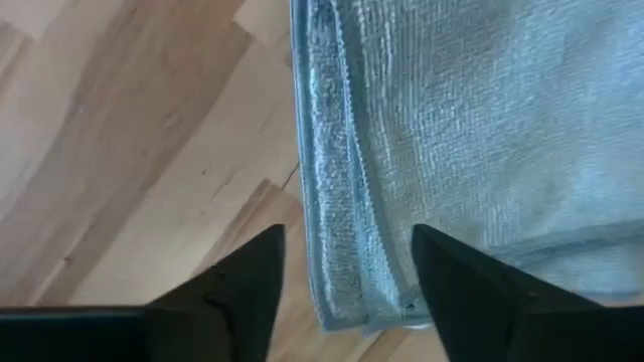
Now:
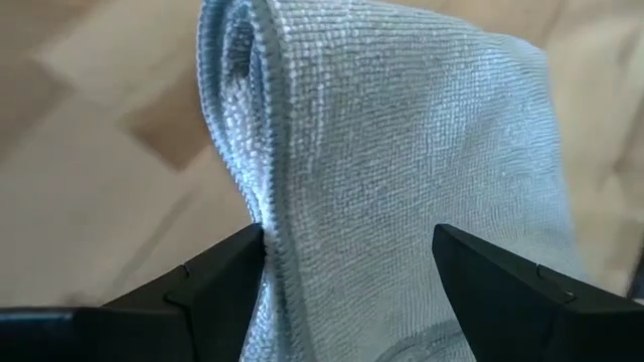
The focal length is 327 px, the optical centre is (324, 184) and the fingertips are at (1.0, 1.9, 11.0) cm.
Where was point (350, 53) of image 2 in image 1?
out of view
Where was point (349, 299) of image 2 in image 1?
[428, 204]
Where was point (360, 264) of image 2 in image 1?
[440, 176]
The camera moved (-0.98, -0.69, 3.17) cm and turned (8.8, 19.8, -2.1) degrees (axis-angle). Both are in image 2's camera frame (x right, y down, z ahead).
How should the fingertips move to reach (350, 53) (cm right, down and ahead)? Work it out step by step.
Match in image 1: out of view, so can't triangulate
Depth by eye ≈ 9.8 cm
Right of the camera = (x − centre x) × depth / focal length = (350 − 324) × 9.8 / 327 = 0.8 cm
Down from the camera = (y − centre y) × depth / focal length = (53 − 184) × 9.8 / 327 = -3.9 cm
From the fingertips = (right, down, depth) − fingertips = (0.8, -3.9, 9.8) − (1.0, 1.9, 11.0) = (-0.2, -5.8, -1.2) cm
Between the fingers? no
